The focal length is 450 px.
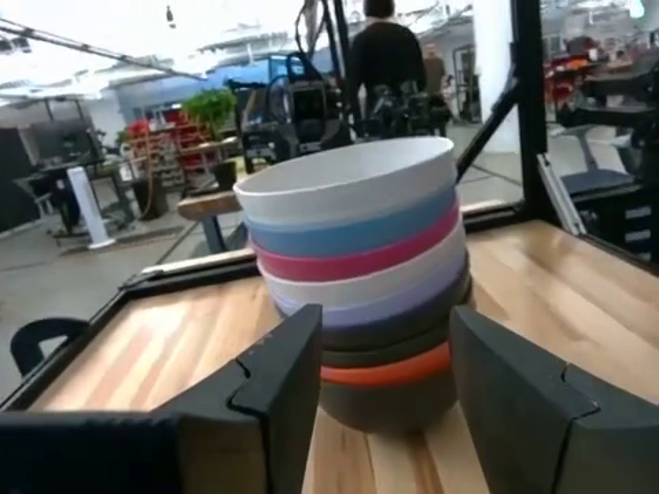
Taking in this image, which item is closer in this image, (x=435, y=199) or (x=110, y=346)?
(x=435, y=199)

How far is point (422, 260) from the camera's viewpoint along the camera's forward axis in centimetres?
26.5

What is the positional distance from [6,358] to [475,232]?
3.257 meters

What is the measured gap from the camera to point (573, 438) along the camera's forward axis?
54 mm

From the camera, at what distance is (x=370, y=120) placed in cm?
58.1

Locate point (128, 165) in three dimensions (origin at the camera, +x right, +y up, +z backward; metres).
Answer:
(-2.601, 1.059, -5.903)

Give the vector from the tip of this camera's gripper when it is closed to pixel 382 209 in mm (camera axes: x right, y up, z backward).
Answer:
(14, 41, -139)

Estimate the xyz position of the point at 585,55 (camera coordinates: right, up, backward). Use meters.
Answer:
(2.881, 2.155, -4.833)

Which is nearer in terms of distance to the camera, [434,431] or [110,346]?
[434,431]

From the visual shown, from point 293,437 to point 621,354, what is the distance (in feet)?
1.343

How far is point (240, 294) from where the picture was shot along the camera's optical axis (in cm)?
71.6

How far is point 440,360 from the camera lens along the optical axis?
0.942ft

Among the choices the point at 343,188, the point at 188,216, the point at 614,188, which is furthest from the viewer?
the point at 188,216

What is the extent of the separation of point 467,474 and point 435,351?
92mm

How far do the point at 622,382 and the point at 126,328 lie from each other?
633mm

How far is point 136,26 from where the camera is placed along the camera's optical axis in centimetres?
532.3

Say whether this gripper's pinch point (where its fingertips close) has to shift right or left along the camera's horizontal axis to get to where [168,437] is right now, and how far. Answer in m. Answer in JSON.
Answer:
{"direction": "left", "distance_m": 0.030}

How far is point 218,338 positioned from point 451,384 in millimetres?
359

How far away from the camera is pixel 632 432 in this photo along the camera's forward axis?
1.73 inches

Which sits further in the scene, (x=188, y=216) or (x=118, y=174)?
(x=118, y=174)

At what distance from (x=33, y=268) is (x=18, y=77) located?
224.4cm

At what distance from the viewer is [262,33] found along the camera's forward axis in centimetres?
541.4

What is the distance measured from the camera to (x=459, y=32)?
506.1cm

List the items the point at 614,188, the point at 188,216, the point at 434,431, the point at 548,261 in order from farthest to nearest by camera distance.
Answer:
the point at 188,216
the point at 614,188
the point at 548,261
the point at 434,431

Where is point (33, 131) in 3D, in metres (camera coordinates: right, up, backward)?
(-3.587, 1.409, -5.567)

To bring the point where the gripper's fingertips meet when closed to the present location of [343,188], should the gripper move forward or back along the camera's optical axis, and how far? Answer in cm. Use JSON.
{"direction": "forward", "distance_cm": 13.2}

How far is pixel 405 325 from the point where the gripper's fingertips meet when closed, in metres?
0.173
